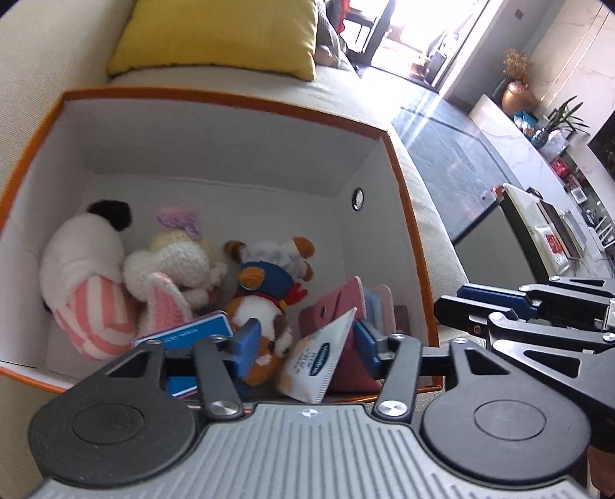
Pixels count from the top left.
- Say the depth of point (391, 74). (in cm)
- around 213.7 centimetres
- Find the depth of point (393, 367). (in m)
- around 0.080 metres
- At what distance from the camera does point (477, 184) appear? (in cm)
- around 150.7 centimetres
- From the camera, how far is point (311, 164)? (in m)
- around 0.266 metres
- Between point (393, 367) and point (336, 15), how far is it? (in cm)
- around 169.7 centimetres
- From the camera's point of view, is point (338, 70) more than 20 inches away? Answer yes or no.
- yes
